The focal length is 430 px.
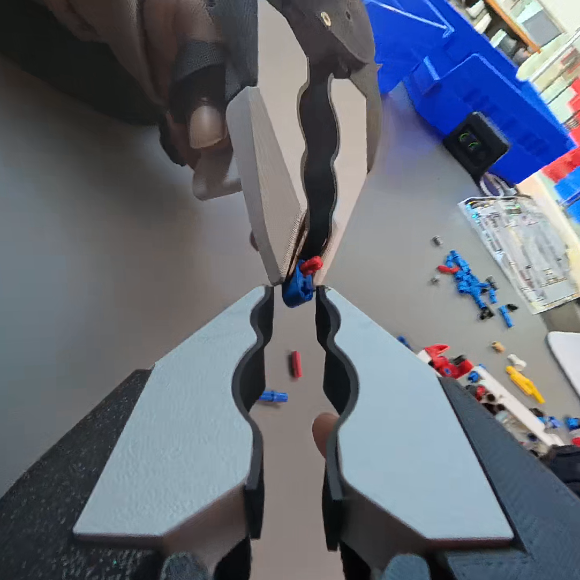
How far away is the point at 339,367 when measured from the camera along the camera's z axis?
0.099 meters

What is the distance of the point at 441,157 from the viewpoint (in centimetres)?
61.0

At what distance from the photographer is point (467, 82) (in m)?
0.619

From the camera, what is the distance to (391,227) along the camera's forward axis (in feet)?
1.315

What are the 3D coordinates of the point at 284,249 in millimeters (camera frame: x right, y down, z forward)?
(-1, -13, 146)

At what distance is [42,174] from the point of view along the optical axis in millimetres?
219

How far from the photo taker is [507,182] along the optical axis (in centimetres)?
77.1

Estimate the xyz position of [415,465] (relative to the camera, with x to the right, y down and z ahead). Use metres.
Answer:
(0.022, 0.031, 0.071)

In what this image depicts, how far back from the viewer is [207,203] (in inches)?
10.85

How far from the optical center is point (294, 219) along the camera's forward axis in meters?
0.147

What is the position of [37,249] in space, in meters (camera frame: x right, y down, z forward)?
(-0.109, -0.016, 0.193)

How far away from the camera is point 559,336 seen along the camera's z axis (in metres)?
0.473
